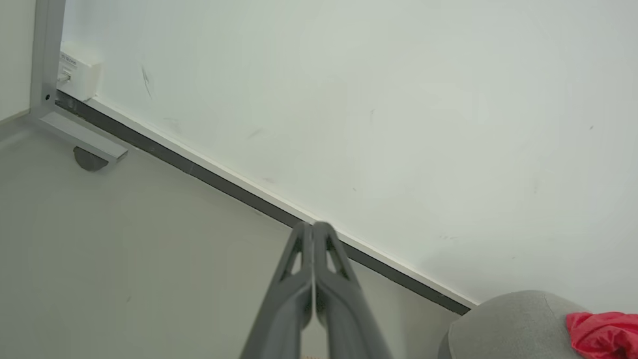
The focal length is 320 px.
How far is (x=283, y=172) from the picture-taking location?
79.9 cm

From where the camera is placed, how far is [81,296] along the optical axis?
46.6 cm

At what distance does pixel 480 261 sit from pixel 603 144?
39.5cm

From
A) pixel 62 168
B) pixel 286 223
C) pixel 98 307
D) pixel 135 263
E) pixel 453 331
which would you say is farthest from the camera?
pixel 286 223

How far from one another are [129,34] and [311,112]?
417 mm

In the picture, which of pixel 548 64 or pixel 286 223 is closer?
pixel 548 64

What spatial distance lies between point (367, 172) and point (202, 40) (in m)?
0.463

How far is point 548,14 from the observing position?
0.594 m

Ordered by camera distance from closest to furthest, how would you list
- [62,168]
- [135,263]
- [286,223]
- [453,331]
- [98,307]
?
[98,307]
[135,263]
[62,168]
[453,331]
[286,223]

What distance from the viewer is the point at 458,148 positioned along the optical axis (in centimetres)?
73.2

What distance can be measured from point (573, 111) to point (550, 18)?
199 mm

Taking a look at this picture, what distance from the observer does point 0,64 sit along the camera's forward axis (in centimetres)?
47.8

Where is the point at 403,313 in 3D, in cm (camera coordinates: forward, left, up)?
(85.6, -23.5, -37.1)

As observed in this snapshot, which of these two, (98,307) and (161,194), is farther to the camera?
(161,194)

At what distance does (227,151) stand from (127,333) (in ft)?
1.480

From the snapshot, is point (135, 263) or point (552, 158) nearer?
point (135, 263)

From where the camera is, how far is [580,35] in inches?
23.83

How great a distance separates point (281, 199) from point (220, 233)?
185 millimetres

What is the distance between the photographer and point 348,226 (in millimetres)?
863

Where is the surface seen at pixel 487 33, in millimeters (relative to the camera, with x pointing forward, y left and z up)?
(619, -315, 272)

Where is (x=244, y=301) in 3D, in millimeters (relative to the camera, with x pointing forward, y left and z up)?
(619, 150, -249)

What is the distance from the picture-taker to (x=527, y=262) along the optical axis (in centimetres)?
87.0

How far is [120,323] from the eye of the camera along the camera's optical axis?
18.38 inches
